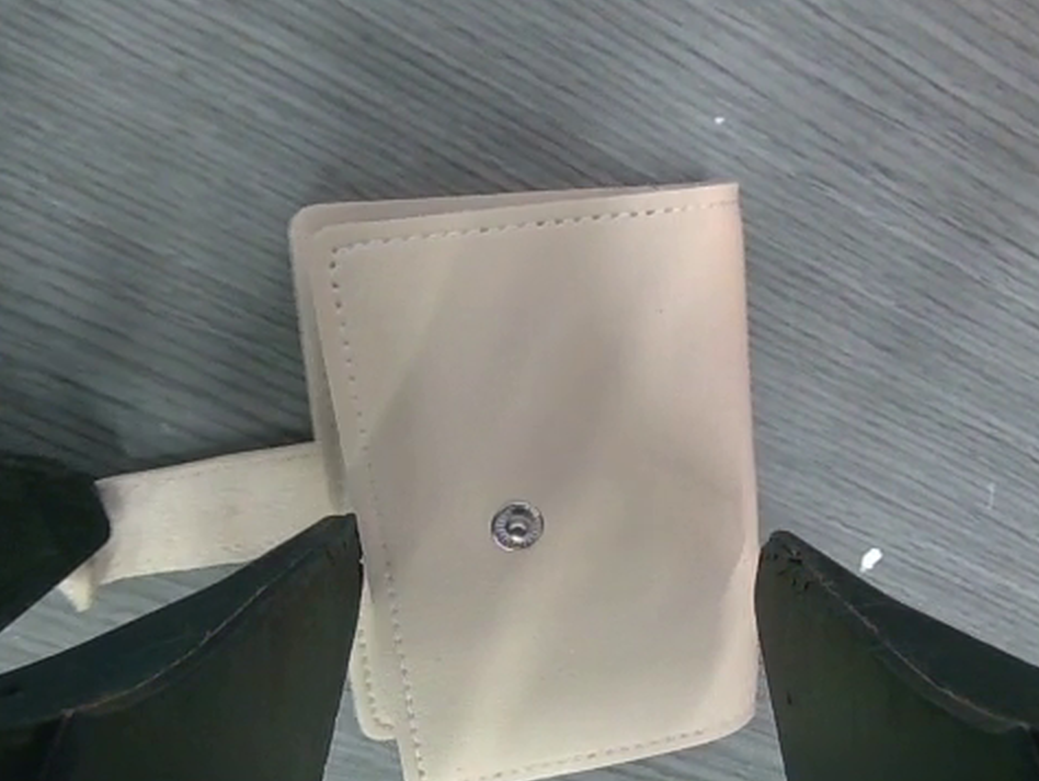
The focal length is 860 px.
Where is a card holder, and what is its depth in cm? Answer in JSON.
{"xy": [527, 358], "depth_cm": 14.0}
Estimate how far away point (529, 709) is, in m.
0.156
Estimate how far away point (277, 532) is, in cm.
16.0
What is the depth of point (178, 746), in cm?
8.1
